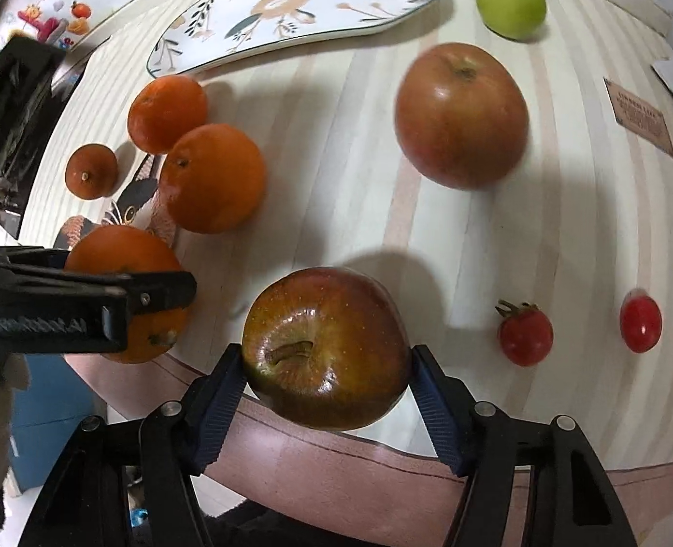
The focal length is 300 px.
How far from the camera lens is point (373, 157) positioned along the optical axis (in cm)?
15.5

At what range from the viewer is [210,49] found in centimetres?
20.0

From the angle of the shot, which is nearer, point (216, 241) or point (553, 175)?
point (553, 175)

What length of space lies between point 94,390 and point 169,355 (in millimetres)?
130

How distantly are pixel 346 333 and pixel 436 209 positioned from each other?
0.09 metres

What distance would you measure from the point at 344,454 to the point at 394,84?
21.8 centimetres

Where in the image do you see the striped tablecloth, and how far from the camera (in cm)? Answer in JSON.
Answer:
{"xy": [329, 176], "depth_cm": 16.0}

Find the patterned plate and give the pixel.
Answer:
(291, 7)

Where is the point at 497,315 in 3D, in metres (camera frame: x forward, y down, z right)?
(0.130, 0.020, 0.078)

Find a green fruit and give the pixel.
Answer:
(511,1)

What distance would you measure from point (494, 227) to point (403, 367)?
0.09m

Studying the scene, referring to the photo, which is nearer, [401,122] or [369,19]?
[401,122]

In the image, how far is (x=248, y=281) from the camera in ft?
0.54

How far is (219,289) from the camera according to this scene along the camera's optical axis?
16.9 centimetres

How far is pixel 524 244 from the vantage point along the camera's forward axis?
13.0cm

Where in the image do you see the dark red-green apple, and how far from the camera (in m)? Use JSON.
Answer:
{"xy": [324, 348], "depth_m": 0.089}

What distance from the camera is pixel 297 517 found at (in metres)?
0.14

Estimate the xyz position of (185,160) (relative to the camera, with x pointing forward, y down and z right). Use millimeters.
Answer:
(129, -57, -76)

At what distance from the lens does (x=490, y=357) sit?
5.04 inches

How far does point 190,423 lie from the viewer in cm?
6.5
